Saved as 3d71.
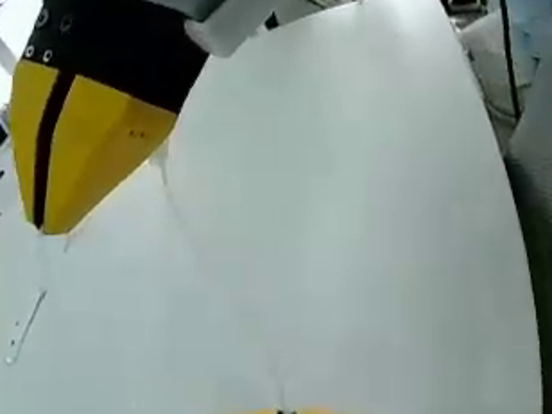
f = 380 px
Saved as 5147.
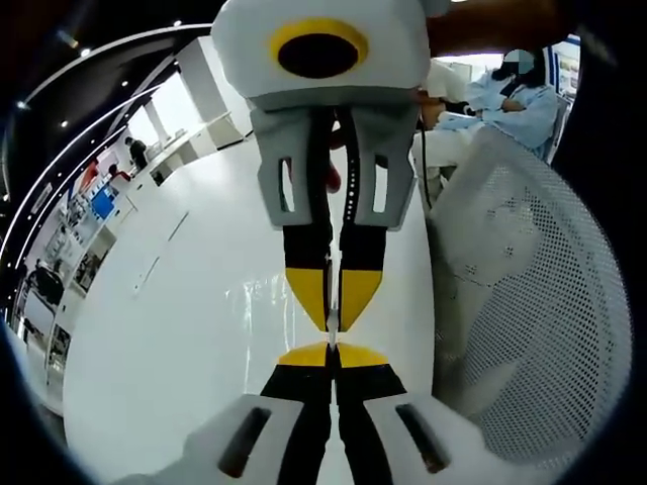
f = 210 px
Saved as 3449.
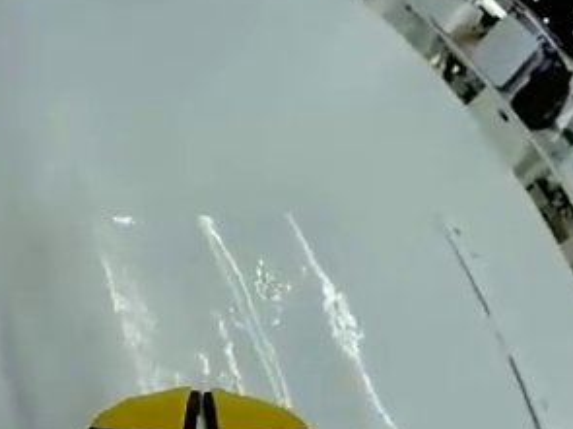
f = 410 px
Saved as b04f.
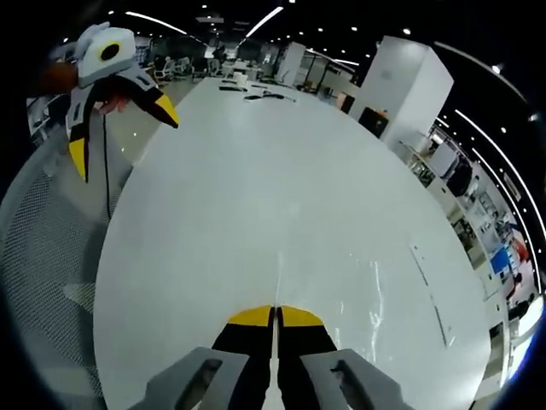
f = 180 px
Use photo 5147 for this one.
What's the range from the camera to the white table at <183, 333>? It's 25.5 centimetres away.
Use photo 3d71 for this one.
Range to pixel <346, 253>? 28.0 centimetres.
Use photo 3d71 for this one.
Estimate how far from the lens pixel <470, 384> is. Maybe 17.3 centimetres.
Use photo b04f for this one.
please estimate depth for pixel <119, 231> Roughly 17.7 centimetres.
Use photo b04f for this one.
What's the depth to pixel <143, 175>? Approximately 25.0 centimetres.
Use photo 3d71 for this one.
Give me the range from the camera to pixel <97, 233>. Roughly 50.8 centimetres from the viewpoint.
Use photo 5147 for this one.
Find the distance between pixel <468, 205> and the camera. Pixel <468, 205> sits about 22.1 centimetres away.
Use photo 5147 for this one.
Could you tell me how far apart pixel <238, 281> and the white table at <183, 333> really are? 13.1 centimetres or so.
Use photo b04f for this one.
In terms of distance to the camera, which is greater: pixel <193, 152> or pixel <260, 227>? Pixel <193, 152>.
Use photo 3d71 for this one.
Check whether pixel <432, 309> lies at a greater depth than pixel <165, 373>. nope
